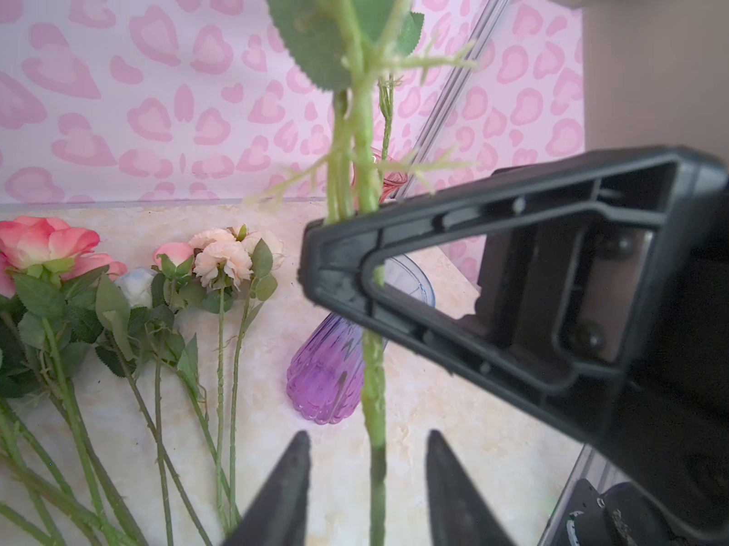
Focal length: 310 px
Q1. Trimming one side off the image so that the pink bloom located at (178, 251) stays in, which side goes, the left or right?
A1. right

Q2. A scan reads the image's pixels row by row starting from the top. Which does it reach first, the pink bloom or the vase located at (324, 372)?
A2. the pink bloom

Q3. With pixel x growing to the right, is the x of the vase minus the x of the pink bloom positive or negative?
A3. positive

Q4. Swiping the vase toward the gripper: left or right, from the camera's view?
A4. right

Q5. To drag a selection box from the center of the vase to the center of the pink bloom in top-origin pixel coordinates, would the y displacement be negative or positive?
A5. negative

